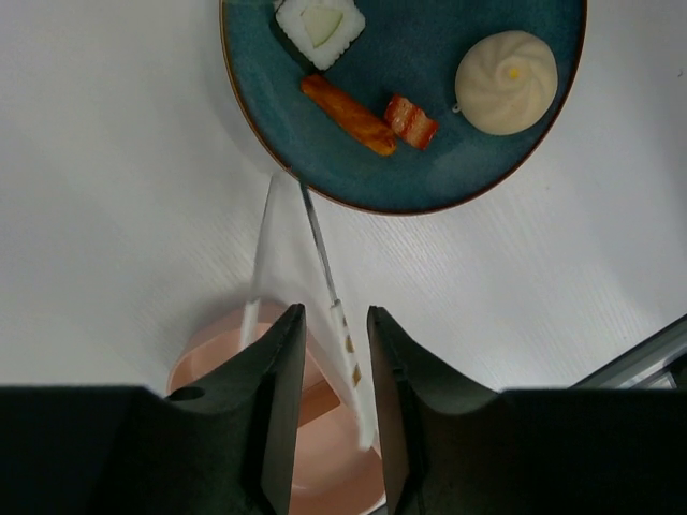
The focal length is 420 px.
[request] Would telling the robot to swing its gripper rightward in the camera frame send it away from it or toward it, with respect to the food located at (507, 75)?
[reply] toward it
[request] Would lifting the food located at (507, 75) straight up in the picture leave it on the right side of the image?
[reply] yes
